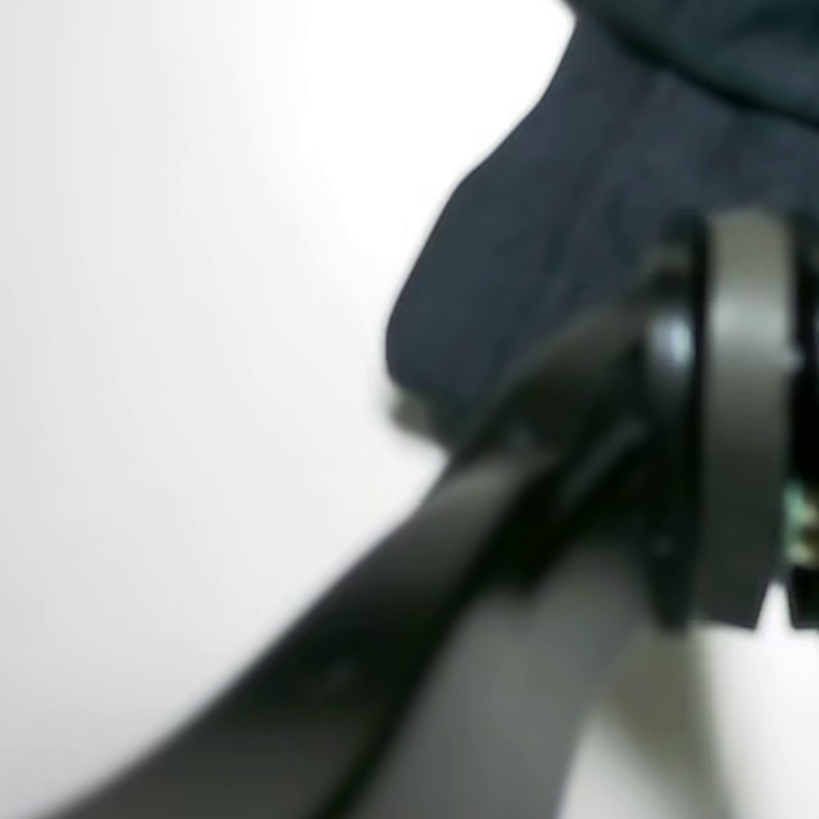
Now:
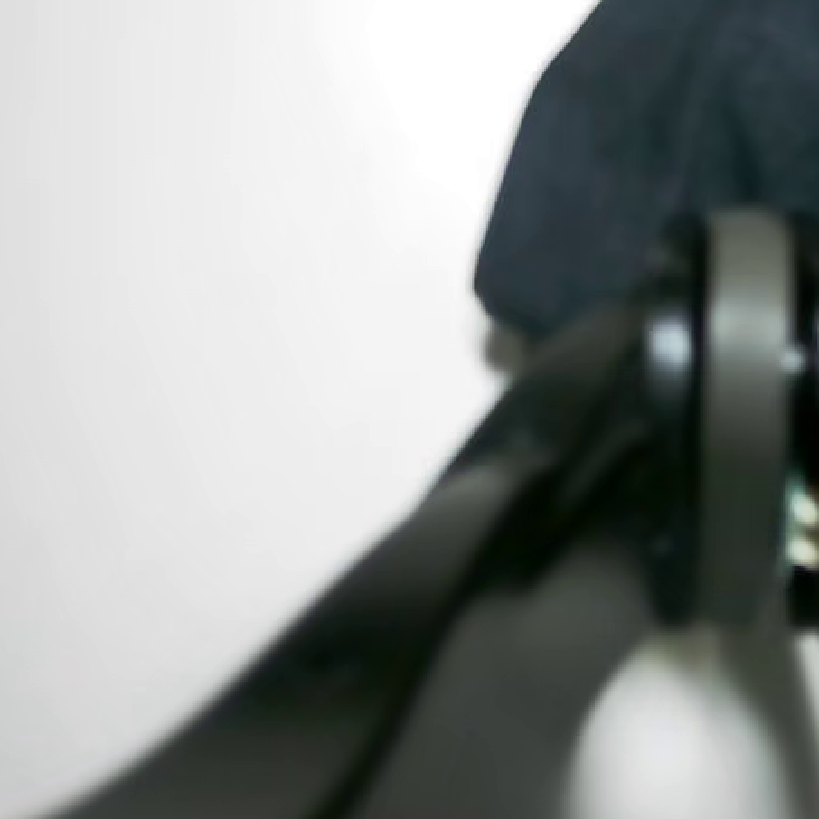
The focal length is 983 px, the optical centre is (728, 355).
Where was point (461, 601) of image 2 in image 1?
on the gripper
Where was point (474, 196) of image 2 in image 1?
[398, 289]
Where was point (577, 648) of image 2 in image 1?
on the gripper
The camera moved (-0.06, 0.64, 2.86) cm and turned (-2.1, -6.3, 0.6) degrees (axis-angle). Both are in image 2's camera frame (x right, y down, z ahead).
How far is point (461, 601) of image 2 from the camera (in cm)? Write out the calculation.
Same point in image 1: it moves with the camera, so can't triangulate
Depth ≈ 6.6 cm
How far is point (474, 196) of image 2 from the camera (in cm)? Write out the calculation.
Same point in image 1: (398, 289)
Lens distortion: small
Corrected for the turn = (398, 289) rotated by (2.1, 6.3, -0.6) degrees = (513, 258)
Disparity in y = 258 - 196 = 62 px
Pixels from centre = 258 - 355 = -97 px
Depth = (focal length × move down - pixels from centre × move ahead) / disparity = (983 × 0.64 - (-97) × 2.86) / 62 = (629.12 - (-277.42)) / 62 = 906.54 / 62 = 14.6 cm
